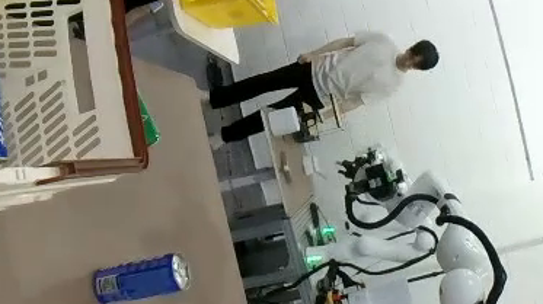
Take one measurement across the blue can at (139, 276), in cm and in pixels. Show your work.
Actual size ≈ 5.3 cm
Endpoints: (137, 261), (144, 297)
Apparent size = √((144 − 137)² + (297 − 261)²) = 37 px
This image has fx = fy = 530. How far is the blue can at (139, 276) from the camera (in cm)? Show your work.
Distance from the camera = focal length × actual size / apparent size = 530 × 5.3 / 37 = 75.9 cm
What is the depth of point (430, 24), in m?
3.57
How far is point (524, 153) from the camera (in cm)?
355.7
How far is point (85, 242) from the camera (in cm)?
70.4
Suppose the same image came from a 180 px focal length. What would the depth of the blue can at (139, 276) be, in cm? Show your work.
Distance from the camera = focal length × actual size / apparent size = 180 × 5.3 / 37 = 25.8 cm
